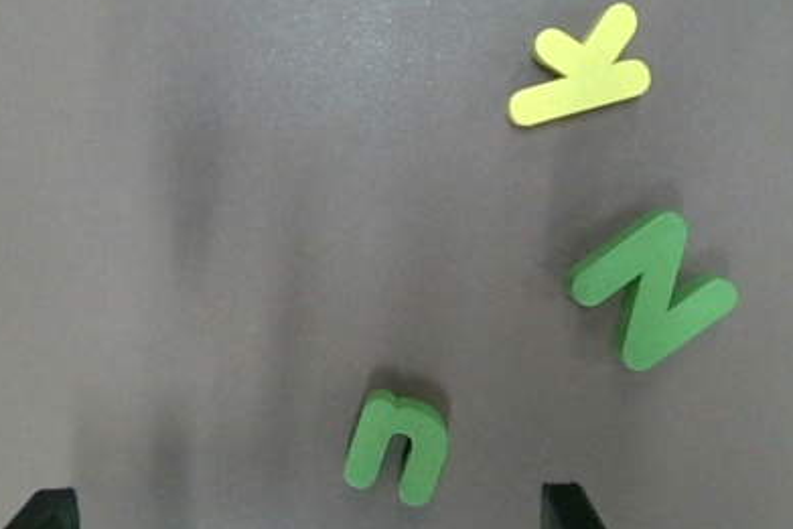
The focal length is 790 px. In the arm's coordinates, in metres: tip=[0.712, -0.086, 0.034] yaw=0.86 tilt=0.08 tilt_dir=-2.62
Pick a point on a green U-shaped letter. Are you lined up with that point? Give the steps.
Green U-shaped letter: at (388, 414)
Spot straight below the gripper: (331, 431)
Offset right in the image ≈ 0.015 m
Offset up in the image ≈ 0.007 m
Image right, in the arm's axes = (cos(yaw), sin(yaw)) = (cos(0.86), sin(0.86)) = (0.652, 0.758)
Image up, in the arm's axes = (-sin(yaw), cos(yaw)) = (-0.758, 0.652)
Move = offset right × image right + offset up × image up = 0.015 × (0.652, 0.758) + 0.007 × (-0.758, 0.652) = (0.004, 0.016) m
New position = tip + move = (0.712, -0.086) + (0.004, 0.016) = (0.716, -0.070) m
Length of the move = √(0.004² + 0.016²) = 0.016 m
Lined up (within 0.02 m)? 0.016 < 0.02, so yes
